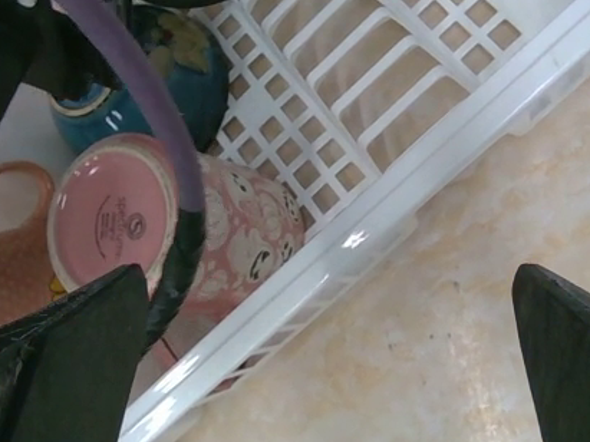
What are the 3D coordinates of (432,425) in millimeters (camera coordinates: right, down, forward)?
(77, 113, 344)

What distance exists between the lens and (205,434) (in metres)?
0.41

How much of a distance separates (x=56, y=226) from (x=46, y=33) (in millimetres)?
111

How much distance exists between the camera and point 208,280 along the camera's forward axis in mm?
298

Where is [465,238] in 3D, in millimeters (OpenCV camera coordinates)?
(97, 10, 347)

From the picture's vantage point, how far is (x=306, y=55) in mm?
398

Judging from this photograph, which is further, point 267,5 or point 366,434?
point 267,5

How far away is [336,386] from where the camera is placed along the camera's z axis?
1.218ft

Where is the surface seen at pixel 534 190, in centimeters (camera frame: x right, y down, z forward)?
(13.3, -1.7, 33.3)

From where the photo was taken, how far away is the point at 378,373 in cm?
36.1

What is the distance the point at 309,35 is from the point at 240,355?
0.23 meters

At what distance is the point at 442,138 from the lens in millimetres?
210

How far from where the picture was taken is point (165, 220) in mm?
279

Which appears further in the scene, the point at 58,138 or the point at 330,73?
the point at 58,138

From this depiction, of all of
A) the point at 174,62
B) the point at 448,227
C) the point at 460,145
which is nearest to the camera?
the point at 460,145

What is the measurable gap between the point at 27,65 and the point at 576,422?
8.37 inches

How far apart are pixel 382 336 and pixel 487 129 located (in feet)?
0.61

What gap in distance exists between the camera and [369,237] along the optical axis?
0.22 meters

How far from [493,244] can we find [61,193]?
226 millimetres

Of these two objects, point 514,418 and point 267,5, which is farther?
point 267,5

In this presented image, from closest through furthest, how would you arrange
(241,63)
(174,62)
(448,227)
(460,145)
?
1. (460,145)
2. (448,227)
3. (174,62)
4. (241,63)

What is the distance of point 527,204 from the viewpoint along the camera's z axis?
0.33 meters

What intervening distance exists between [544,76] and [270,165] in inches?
8.64
